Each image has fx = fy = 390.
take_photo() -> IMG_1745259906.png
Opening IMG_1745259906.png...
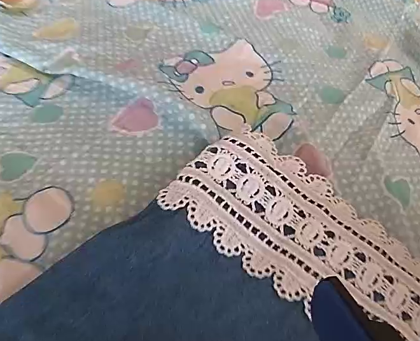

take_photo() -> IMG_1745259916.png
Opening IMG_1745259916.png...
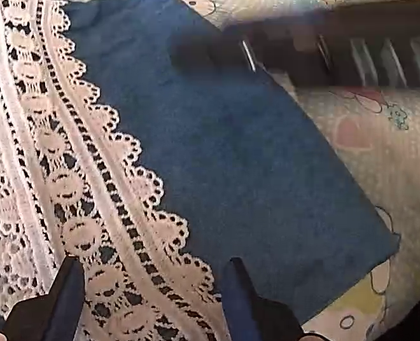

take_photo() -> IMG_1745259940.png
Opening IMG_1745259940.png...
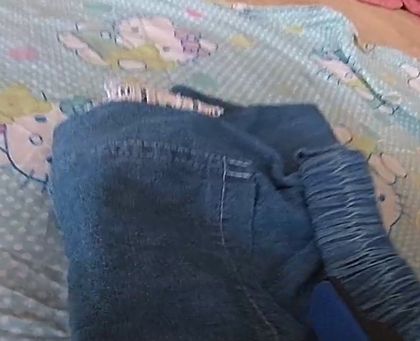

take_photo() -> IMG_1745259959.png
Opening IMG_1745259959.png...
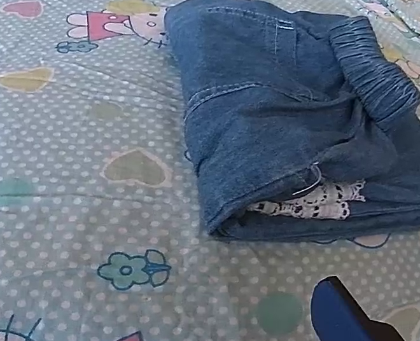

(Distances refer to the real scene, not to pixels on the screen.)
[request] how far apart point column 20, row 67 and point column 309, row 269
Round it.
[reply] About 0.22 m, straight-line.
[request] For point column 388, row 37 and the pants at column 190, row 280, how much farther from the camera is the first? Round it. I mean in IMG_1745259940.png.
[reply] That's about 0.53 m.
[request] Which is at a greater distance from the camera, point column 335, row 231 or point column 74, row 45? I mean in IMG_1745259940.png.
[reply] Point column 74, row 45 is further away.
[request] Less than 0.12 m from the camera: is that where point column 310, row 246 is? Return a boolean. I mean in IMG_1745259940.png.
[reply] False
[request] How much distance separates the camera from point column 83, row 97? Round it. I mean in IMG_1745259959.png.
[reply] That's 0.23 m.
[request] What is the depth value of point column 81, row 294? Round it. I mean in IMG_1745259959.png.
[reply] That's 0.15 m.
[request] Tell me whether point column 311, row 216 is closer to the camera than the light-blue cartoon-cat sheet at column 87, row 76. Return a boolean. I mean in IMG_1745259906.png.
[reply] True
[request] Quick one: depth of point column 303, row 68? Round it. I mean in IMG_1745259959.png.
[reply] That's 0.25 m.
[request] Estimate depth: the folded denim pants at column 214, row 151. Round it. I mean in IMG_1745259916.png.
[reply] The folded denim pants at column 214, row 151 sit about 0.18 m away.
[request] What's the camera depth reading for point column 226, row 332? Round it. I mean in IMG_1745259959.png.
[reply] I'd estimate 0.15 m.
